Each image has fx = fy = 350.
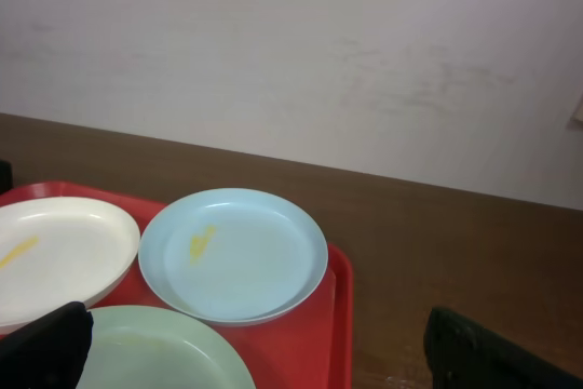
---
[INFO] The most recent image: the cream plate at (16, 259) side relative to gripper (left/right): left
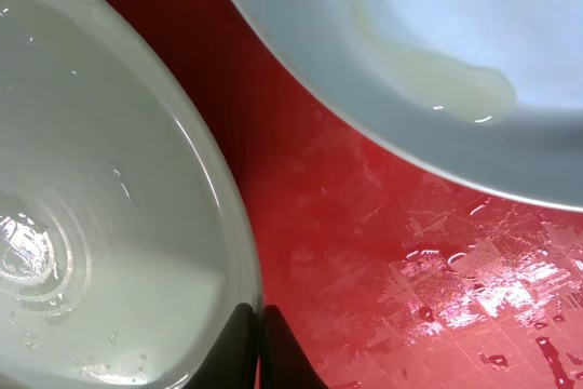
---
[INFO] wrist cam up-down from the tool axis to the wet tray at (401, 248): 1.6 cm up
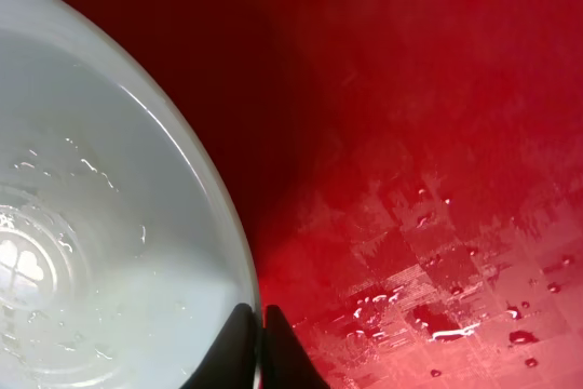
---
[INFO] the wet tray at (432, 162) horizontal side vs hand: right
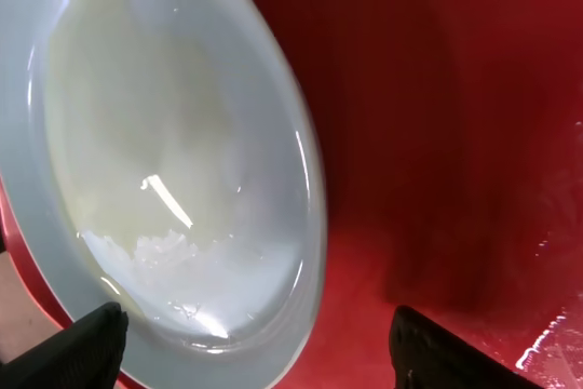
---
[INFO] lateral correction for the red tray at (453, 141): 4.8 cm right
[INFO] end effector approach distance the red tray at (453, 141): 1.0 cm
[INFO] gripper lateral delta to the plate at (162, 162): 3.5 cm left
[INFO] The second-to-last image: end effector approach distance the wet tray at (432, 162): 1.4 cm
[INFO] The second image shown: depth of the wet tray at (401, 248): 9.8 cm
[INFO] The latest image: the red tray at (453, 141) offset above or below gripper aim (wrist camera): 4.8 cm up
